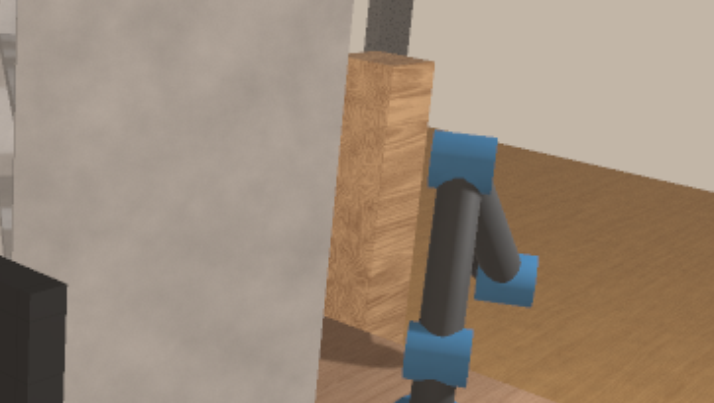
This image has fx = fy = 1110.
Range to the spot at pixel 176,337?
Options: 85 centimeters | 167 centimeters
85 centimeters
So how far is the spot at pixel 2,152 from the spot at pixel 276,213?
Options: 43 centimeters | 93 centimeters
43 centimeters
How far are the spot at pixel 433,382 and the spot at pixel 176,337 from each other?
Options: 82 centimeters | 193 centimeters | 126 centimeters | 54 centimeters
54 centimeters
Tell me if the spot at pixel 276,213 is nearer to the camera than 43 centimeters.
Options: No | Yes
No
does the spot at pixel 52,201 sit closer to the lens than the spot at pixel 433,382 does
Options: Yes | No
Yes
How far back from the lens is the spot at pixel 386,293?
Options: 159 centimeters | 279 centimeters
279 centimeters
